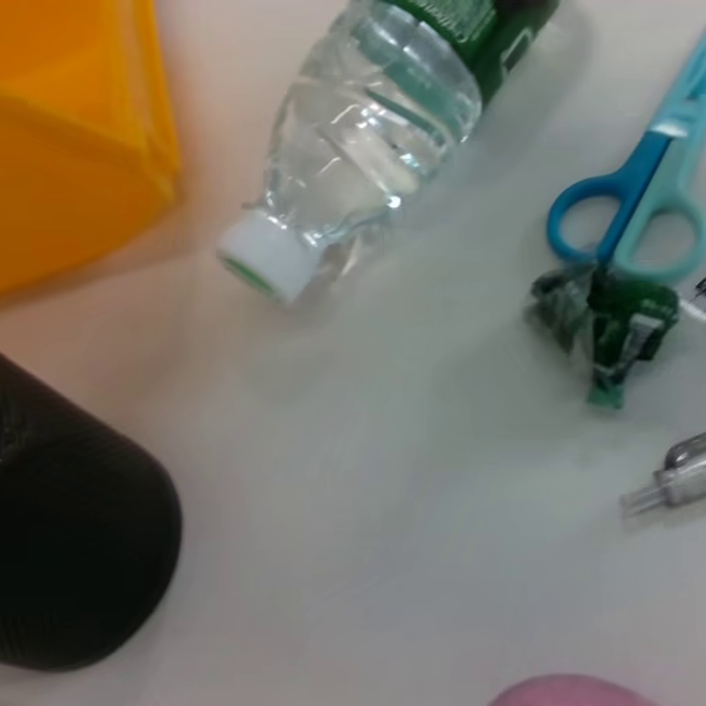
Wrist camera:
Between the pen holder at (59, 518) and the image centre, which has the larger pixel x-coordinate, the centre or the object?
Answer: the centre
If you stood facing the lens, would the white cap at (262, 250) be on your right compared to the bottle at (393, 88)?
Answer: yes
